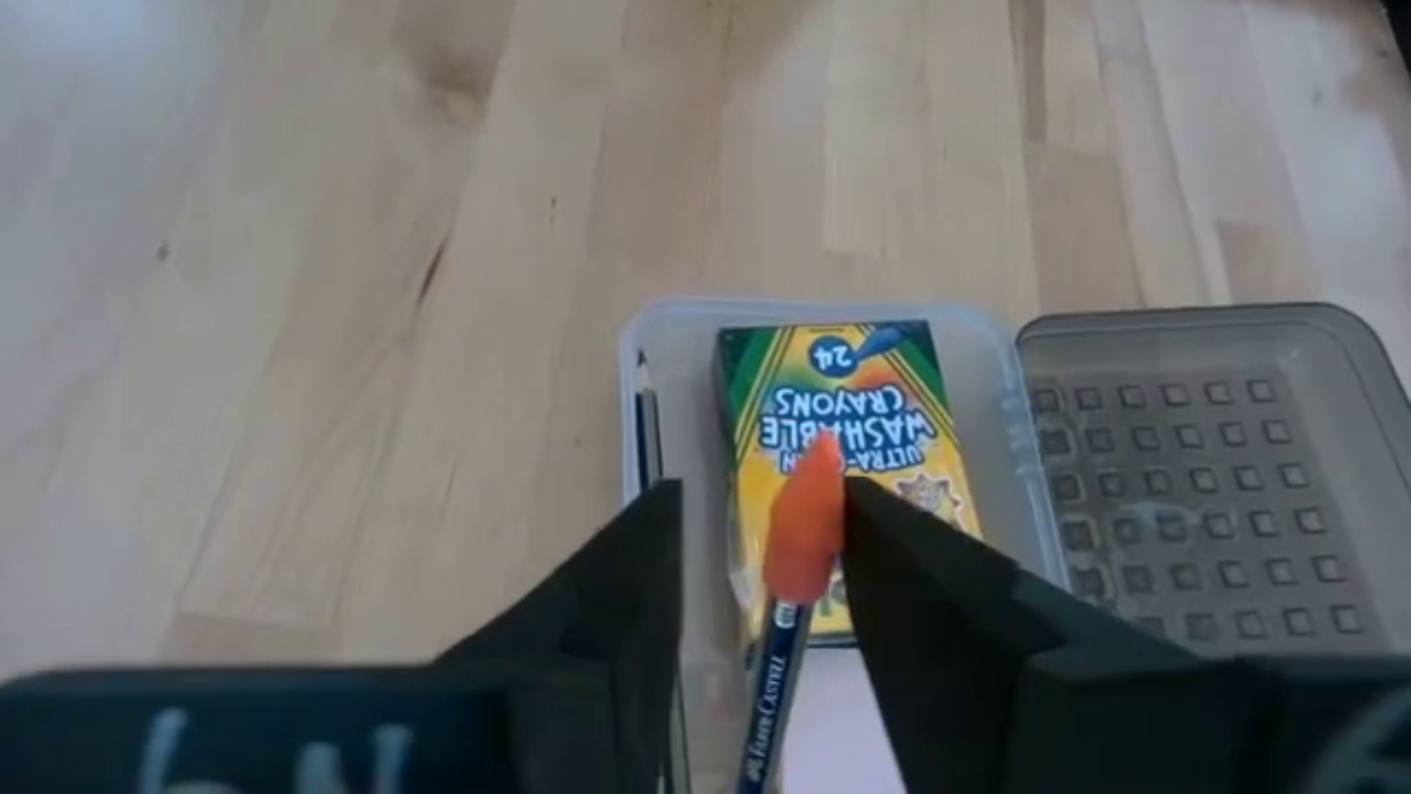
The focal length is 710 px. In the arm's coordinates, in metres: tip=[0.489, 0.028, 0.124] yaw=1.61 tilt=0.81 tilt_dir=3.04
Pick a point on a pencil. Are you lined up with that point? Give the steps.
Pencil: pixel (649, 420)
Spot straight below the gripper: (768, 517)
Offset right in the picture ≈ -0.010 m
Offset up in the picture ≈ 0.068 m
Picture right, in the arm's axes = (cos(yaw), sin(yaw)) = (cos(1.61), sin(1.61)) = (-0.039, 0.999)
Picture up, in the arm's axes = (-sin(yaw), cos(yaw)) = (-0.999, -0.039)
Move = offset right × picture right + offset up × picture up = -0.010 × (-0.039, 0.999) + 0.068 × (-0.999, -0.039) = (-0.068, -0.013) m
Goal = tip + move = (0.489, 0.028) + (-0.068, -0.013) = (0.421, 0.015) m
Distance to move = √((-0.068)² + (-0.013)²) = 0.069 m
Lined up (within 0.02 m)? 0.069 ≥ 0.02, so no
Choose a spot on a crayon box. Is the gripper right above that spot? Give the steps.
Crayon box: pixel (845, 378)
Spot straight below the gripper: (768, 517)
Offset right in the picture ≈ 0.050 m
Offset up in the picture ≈ 0.073 m
Picture right, in the arm's axes = (cos(yaw), sin(yaw)) = (cos(1.61), sin(1.61)) = (-0.039, 0.999)
Picture up, in the arm's axes = (-sin(yaw), cos(yaw)) = (-0.999, -0.039)
Move = offset right × picture right + offset up × picture up = 0.050 × (-0.039, 0.999) + 0.073 × (-0.999, -0.039) = (-0.075, 0.047) m
Goal = tip + move = (0.489, 0.028) + (-0.075, 0.047) = (0.414, 0.075) m
Distance to move = √((-0.075)² + 0.047²) = 0.089 m
Lined up (within 0.02 m)? 0.089 ≥ 0.02, so no
